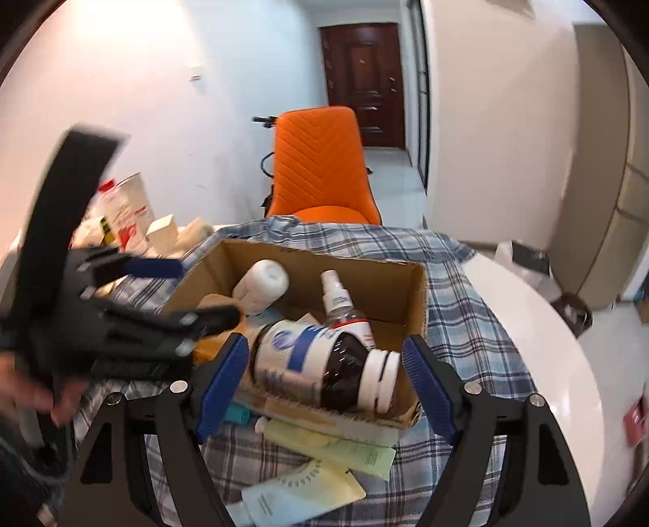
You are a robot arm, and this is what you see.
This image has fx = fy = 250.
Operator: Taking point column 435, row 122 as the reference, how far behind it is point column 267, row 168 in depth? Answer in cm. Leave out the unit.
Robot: 42.5
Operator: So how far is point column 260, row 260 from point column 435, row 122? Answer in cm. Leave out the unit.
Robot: 140.3
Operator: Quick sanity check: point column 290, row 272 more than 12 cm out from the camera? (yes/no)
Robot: yes
